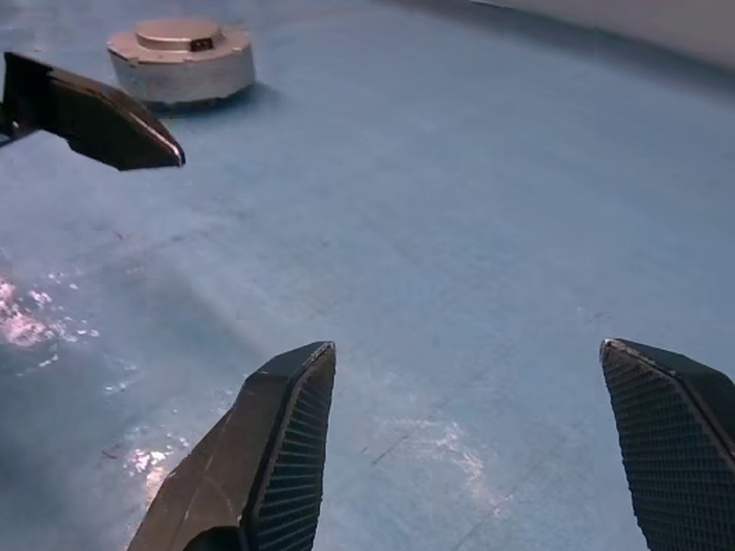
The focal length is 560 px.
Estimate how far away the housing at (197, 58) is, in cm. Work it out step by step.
Actual span ≈ 10.3 cm
Opposite edges: (114, 68), (251, 52)
Span in pixels = √((251 - 114)² + (68 - 52)²) = 138 px
Distance from the camera = focal length · actual span / span in pixels = 560 · 10.3 / 138 = 41.8 cm
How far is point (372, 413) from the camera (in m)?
0.224
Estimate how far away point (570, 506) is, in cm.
19.2
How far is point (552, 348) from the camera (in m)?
0.254
